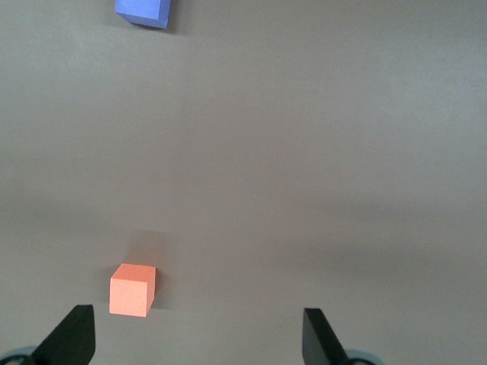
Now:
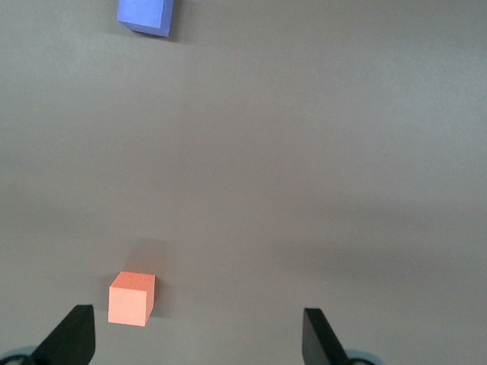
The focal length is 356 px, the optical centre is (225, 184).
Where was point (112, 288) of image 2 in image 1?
[113, 279]
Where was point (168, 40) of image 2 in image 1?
[166, 32]
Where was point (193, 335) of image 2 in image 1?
[193, 326]
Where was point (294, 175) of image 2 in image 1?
[293, 166]
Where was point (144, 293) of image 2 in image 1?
[145, 284]
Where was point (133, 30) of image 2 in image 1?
[131, 22]
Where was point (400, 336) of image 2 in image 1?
[399, 325]
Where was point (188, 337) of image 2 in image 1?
[189, 329]
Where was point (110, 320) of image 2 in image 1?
[111, 311]
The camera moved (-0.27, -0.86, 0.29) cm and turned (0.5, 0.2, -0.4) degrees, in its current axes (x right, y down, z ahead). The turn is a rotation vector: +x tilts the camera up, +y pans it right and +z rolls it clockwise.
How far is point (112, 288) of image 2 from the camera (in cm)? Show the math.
In image 1: (113, 279)
Lens distortion: small
Corrected for the turn = (113, 279) rotated by (-0.5, -0.2, 0.4) degrees = (111, 282)
Disparity in y = 282 − 288 = -6 px, too small to triangulate
Depth by eye ≈ 56.1 cm
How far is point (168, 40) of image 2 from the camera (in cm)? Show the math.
In image 1: (166, 32)
Lens distortion: small
Corrected for the turn = (166, 32) rotated by (-0.5, -0.2, 0.4) degrees = (166, 35)
Disparity in y = 35 − 40 = -5 px, too small to triangulate
Depth by eye ≈ 53.3 cm
